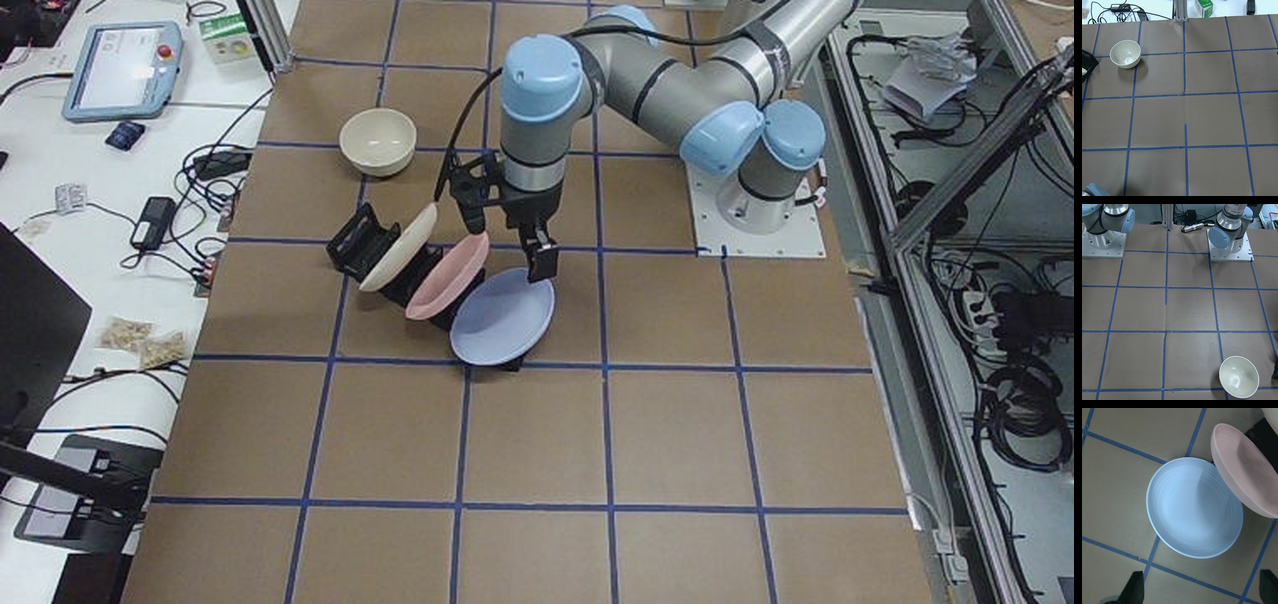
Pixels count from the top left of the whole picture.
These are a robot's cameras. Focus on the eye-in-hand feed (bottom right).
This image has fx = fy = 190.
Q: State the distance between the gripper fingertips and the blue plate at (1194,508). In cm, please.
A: ~25.6 centimetres
